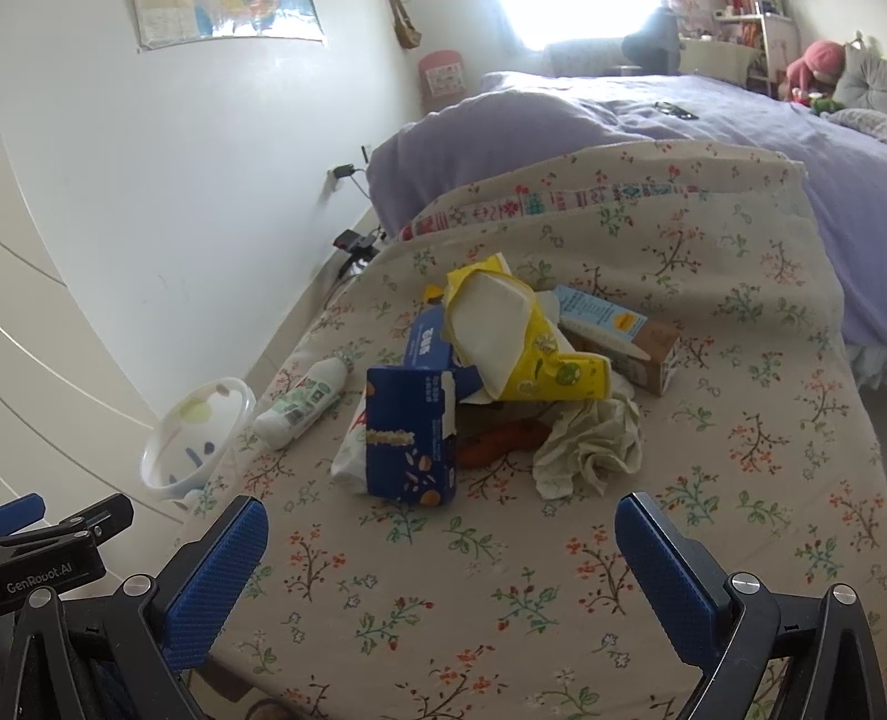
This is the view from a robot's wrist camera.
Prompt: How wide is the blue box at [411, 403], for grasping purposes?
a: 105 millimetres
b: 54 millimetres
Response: b

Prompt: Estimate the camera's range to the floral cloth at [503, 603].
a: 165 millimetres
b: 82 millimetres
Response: a

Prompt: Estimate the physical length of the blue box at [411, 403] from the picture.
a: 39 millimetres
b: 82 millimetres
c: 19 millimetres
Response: b

